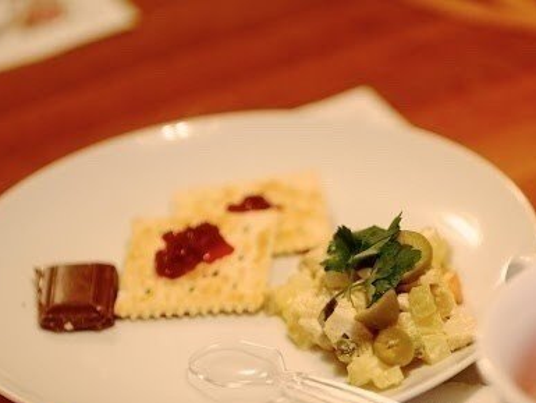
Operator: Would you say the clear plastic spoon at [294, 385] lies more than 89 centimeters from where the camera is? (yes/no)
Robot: no
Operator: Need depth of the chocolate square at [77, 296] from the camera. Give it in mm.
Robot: 525 millimeters
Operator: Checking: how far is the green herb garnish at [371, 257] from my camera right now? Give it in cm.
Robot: 49.8 centimeters
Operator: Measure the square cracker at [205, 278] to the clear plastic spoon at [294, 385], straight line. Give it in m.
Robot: 0.081 meters
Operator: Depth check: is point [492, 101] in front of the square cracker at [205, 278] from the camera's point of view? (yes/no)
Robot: no
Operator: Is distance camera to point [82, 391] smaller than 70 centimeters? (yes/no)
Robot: yes
